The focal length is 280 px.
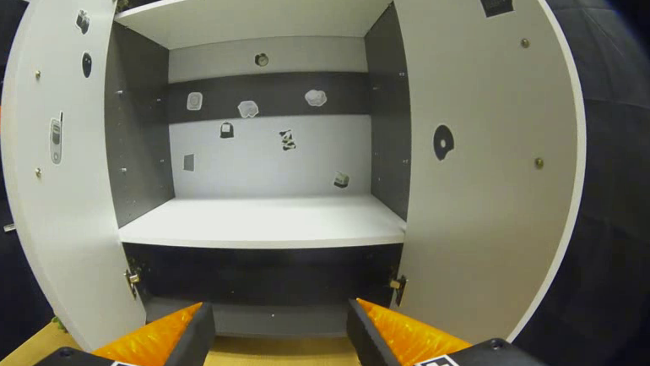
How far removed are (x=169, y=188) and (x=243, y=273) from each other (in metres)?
0.31

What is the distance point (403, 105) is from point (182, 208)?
50.9cm

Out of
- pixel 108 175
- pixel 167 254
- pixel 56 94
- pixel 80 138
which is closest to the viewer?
pixel 56 94

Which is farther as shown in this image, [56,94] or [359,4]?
[359,4]

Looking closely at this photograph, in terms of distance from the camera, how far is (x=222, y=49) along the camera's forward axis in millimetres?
584

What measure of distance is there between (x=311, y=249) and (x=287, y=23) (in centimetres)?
62.2

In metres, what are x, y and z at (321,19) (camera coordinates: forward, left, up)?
(0.511, -0.011, 0.418)

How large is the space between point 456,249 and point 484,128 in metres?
0.14

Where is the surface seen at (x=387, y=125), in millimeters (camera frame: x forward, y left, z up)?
(540, -134, 133)

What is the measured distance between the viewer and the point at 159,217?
461 millimetres

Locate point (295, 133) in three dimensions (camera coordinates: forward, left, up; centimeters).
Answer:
(65.0, 7.1, 13.6)

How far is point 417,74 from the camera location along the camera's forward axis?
1.073ft

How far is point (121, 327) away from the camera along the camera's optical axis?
1.022 ft

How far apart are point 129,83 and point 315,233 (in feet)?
1.61

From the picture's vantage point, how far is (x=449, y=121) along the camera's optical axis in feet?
0.89

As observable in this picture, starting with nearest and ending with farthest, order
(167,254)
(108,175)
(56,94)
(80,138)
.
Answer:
(56,94) < (80,138) < (108,175) < (167,254)

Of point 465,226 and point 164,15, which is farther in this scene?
point 164,15

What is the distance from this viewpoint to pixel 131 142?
1.407 ft

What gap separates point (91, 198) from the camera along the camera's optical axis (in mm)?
302

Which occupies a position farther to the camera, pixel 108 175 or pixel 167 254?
pixel 167 254

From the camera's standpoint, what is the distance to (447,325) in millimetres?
249

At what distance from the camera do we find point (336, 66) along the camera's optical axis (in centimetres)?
63.0

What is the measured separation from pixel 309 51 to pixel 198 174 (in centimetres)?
46.3
